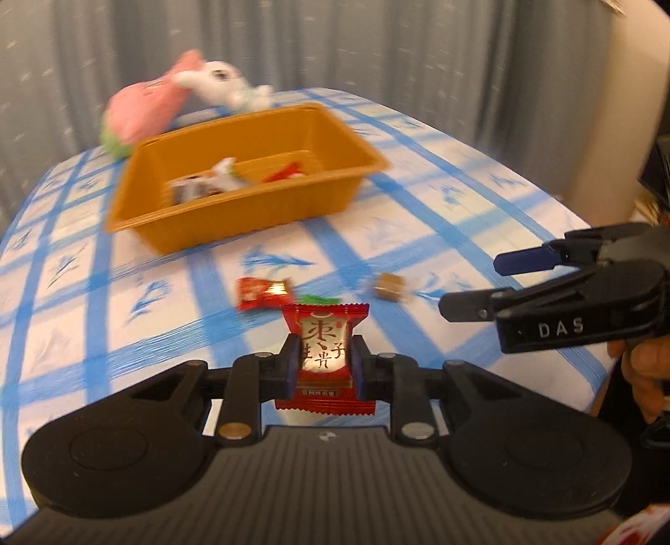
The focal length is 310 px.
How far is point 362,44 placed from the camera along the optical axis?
77.6 cm

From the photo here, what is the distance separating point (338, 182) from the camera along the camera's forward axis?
28.8 cm

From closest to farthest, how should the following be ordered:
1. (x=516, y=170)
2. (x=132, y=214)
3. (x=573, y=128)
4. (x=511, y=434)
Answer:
(x=511, y=434), (x=132, y=214), (x=573, y=128), (x=516, y=170)

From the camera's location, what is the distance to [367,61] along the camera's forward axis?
2.678ft

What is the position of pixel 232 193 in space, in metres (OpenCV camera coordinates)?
(-0.079, -0.060, 0.250)

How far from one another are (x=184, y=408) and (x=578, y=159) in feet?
4.973

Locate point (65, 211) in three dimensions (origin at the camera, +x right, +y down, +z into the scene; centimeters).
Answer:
(-40.9, -8.5, 35.7)

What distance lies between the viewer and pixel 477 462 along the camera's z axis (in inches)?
1.82

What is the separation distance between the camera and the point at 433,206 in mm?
342

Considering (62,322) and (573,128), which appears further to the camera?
(573,128)

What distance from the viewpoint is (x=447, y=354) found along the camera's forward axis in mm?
208

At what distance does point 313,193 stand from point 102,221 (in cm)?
28.6

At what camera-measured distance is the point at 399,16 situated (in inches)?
31.32

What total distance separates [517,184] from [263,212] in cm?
36.3

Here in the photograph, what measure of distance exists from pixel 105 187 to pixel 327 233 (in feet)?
1.244

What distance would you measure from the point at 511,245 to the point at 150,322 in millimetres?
356

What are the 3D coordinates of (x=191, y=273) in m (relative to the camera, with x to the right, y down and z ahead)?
(-0.124, 0.007, 0.268)

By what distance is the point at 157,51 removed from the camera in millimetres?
589

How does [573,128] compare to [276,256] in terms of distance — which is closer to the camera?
[276,256]

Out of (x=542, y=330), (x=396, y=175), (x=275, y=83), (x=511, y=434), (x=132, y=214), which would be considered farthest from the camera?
(x=275, y=83)

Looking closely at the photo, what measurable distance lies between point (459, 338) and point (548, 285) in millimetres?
99

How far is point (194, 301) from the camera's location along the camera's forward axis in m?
0.246

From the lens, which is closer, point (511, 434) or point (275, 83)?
point (511, 434)
